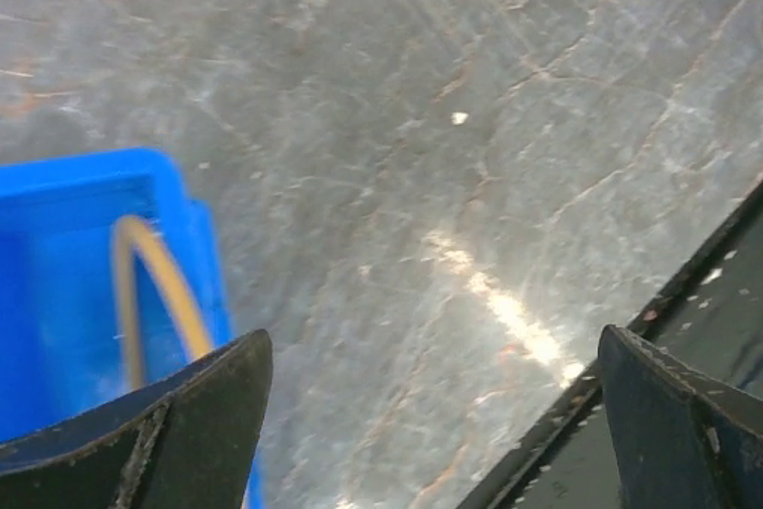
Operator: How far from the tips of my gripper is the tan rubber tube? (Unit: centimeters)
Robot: 13.0 cm
